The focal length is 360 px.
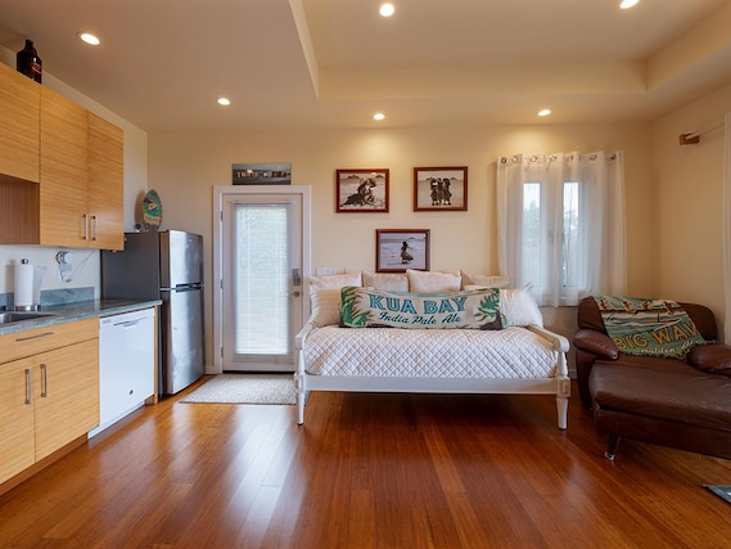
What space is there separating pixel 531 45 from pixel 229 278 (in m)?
3.35

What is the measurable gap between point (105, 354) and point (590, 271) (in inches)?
161

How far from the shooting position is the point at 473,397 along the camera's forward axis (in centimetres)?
320

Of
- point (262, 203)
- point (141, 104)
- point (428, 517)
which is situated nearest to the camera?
point (428, 517)

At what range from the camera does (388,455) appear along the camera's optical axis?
7.06ft

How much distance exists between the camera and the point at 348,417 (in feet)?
8.89

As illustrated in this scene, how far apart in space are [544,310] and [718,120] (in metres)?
2.00

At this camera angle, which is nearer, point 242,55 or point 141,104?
point 242,55

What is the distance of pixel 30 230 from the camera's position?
208cm

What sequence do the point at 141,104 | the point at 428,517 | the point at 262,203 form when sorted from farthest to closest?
the point at 262,203 → the point at 141,104 → the point at 428,517

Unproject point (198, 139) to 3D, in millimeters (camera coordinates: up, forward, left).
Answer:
(1421, 3659, 1765)

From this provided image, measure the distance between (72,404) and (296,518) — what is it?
1503 mm

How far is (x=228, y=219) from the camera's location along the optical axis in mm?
3655

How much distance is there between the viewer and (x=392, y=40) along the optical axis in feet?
8.71

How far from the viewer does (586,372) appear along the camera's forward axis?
2877 mm

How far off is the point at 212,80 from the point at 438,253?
2.51 meters

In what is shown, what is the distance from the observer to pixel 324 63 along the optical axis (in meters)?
2.94

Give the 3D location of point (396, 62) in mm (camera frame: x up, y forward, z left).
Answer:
(1759, 2965, -249)

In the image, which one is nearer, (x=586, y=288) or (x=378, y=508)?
(x=378, y=508)

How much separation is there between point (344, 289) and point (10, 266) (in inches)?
91.4

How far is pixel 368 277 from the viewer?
3.46 metres

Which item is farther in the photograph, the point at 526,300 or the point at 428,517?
the point at 526,300

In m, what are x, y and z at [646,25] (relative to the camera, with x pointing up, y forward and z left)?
(1.74, 2.58, -1.95)
